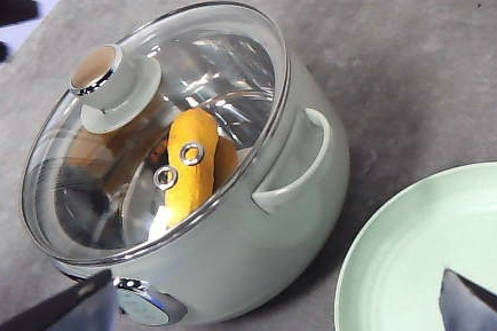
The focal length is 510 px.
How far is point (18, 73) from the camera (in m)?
0.887
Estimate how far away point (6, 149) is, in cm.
76.0
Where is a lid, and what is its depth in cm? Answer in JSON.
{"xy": [164, 115], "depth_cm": 48.7}
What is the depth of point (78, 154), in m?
0.452
